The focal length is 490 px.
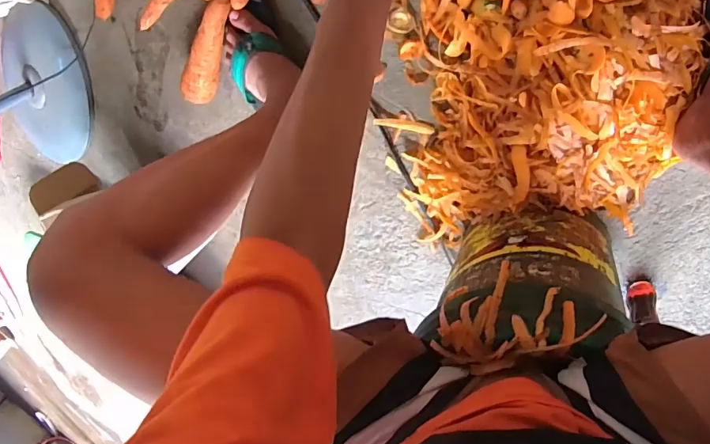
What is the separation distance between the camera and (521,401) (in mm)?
375

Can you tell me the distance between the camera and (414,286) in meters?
0.892

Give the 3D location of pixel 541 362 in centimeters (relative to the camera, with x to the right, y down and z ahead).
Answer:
(18.8, 15.1, 46.8)

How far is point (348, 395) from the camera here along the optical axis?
1.406 ft

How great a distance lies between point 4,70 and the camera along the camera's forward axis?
1.024 m

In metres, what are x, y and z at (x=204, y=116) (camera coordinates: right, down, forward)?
(-0.284, -0.188, 0.869)

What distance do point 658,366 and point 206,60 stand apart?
2.399 ft

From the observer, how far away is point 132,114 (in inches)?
36.64

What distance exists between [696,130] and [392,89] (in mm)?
433

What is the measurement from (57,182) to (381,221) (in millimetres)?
651

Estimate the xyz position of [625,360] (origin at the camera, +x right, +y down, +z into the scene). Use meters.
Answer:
(0.236, 0.134, 0.381)

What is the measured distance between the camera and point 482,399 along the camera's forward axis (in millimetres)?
406

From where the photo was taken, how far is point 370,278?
0.918 meters

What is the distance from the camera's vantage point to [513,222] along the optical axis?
25.32 inches

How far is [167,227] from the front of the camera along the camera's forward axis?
47.2 cm
